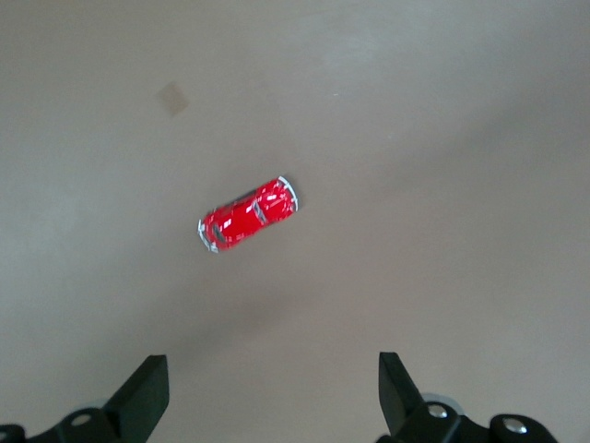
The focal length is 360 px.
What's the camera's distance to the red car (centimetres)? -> Approximately 39.7 cm.
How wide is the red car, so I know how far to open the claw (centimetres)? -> Approximately 4.4 cm.
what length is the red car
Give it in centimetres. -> Estimated 12.1 cm.
